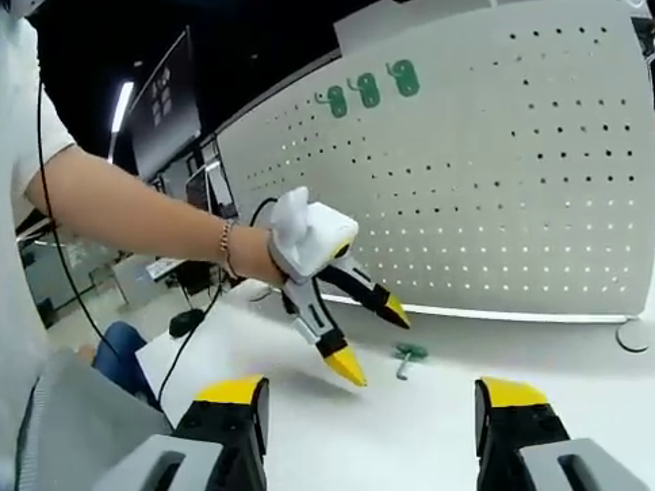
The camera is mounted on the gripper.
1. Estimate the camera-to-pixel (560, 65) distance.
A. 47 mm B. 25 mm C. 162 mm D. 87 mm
C
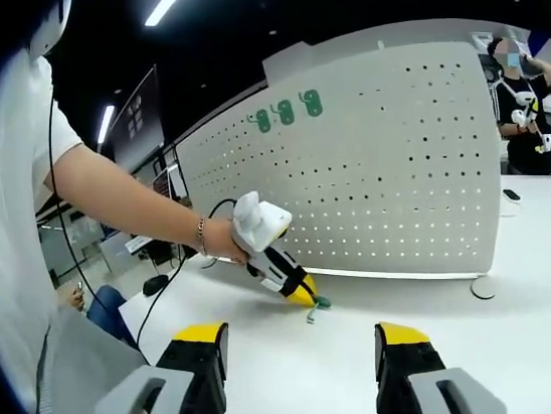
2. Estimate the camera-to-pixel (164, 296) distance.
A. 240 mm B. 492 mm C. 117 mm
B
